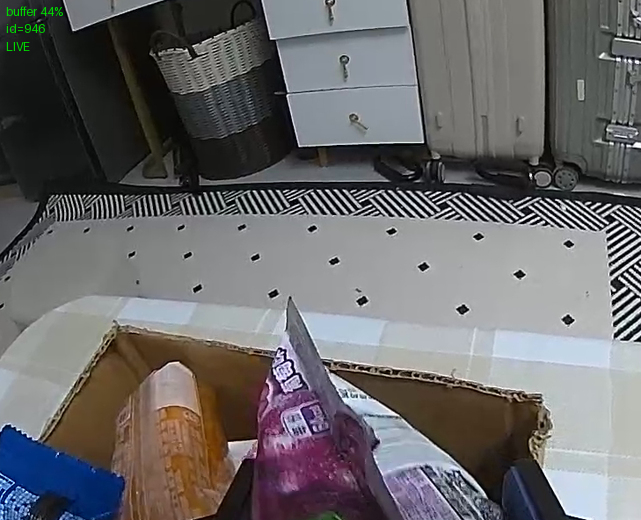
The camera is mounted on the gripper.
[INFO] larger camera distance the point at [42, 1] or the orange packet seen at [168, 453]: point at [42, 1]
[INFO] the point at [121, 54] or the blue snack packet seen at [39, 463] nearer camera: blue snack packet seen at [39, 463]
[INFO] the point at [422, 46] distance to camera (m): 1.3
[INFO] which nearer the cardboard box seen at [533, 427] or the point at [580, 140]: cardboard box seen at [533, 427]
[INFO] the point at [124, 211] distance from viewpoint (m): 1.8
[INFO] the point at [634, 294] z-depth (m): 1.0
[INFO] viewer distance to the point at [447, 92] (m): 1.3
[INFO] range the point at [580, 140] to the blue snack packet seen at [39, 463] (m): 1.4
